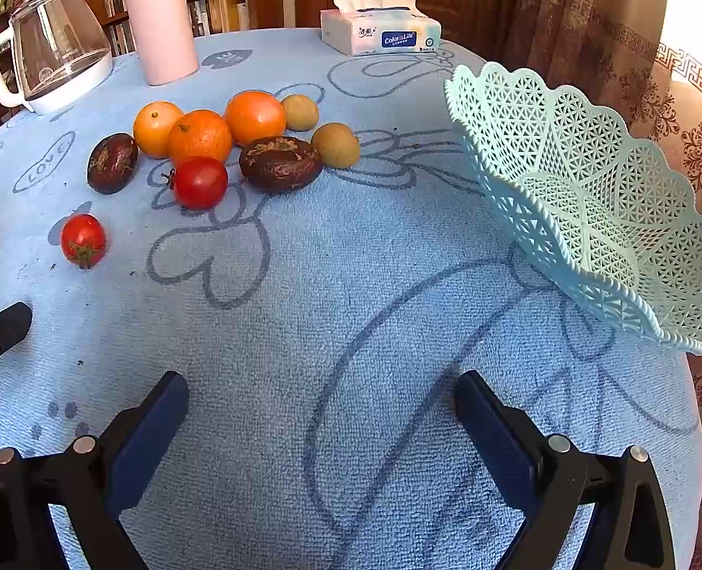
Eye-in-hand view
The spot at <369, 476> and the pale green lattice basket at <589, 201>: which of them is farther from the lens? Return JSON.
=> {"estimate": "pale green lattice basket at <589, 201>"}
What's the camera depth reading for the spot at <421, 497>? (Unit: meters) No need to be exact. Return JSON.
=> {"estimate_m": 0.09}
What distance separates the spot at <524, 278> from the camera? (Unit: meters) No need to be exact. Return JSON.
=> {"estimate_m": 0.14}
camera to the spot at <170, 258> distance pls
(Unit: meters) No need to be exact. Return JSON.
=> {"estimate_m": 0.14}
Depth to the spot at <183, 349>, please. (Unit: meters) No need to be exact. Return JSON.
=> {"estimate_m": 0.11}
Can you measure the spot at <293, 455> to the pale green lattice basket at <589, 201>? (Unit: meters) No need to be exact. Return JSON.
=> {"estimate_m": 0.24}
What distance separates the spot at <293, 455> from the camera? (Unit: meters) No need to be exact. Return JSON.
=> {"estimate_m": 0.09}
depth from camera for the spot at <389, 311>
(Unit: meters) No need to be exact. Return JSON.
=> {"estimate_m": 0.13}
